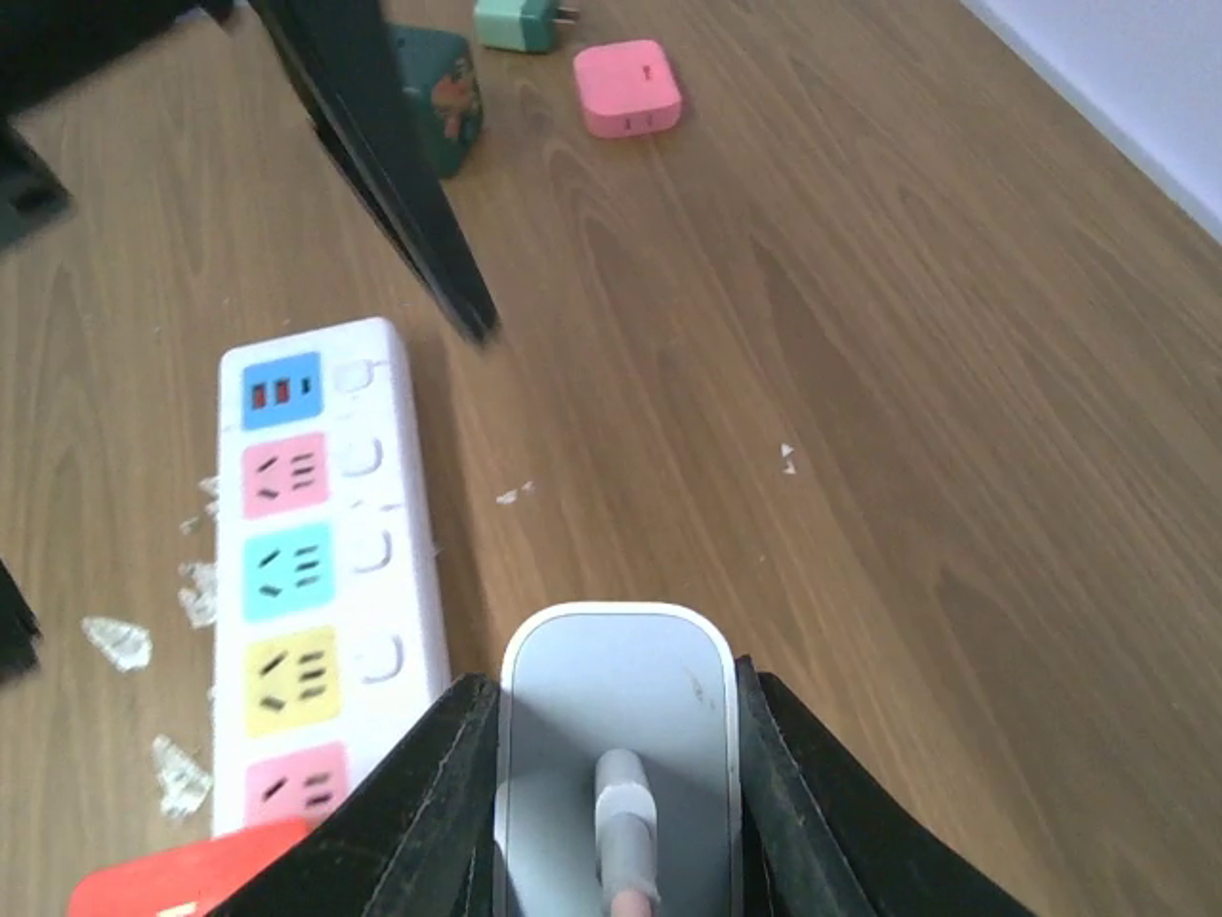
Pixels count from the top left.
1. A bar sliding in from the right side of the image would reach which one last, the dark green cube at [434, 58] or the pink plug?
the dark green cube
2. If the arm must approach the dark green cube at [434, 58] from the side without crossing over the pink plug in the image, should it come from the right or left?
left
